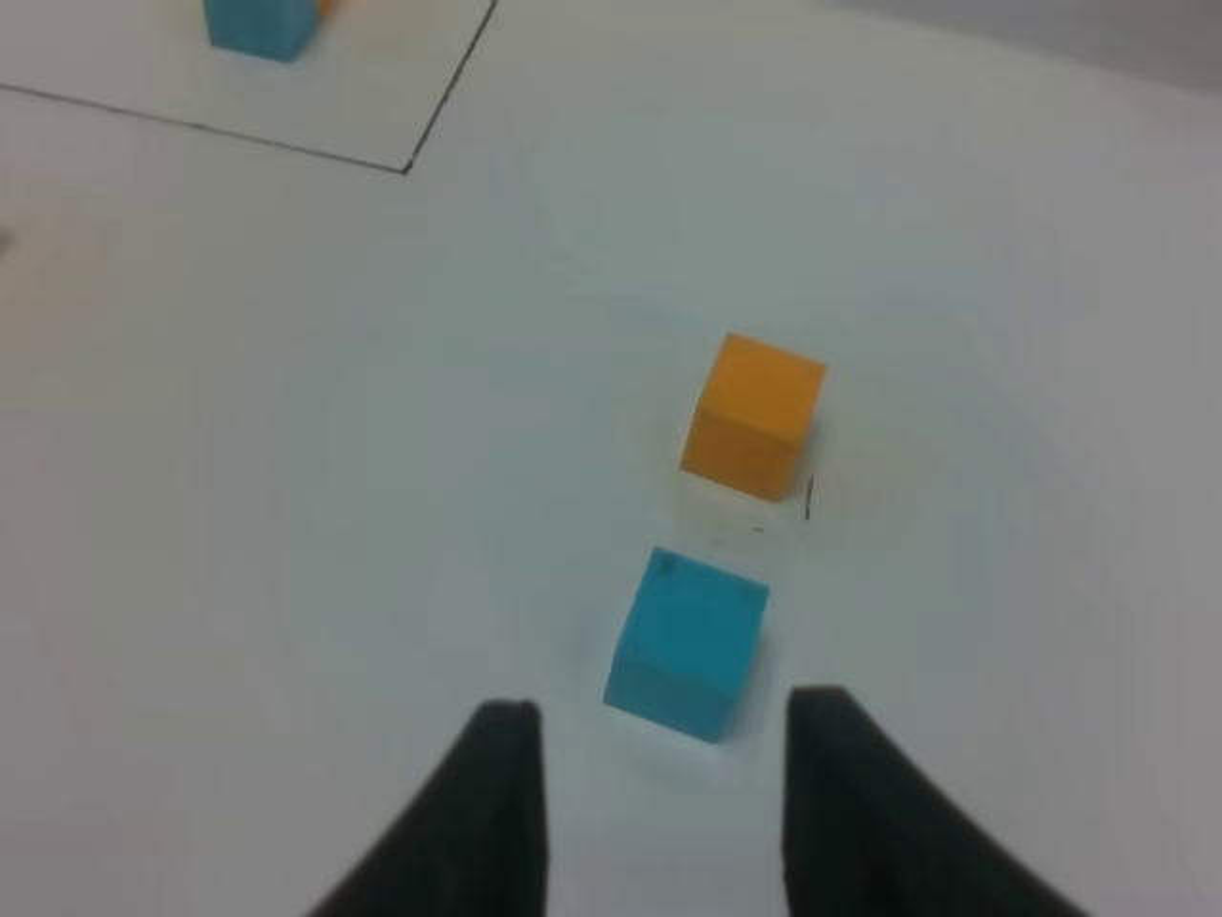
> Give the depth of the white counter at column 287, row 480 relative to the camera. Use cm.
About 42.2 centimeters.
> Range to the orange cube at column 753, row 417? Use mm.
About 418 millimeters.
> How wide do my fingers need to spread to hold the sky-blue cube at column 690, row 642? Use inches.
About 1.6 inches.
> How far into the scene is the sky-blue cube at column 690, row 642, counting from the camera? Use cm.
About 36.0 centimeters.
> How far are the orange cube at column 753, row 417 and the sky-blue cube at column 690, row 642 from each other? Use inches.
About 3.8 inches.
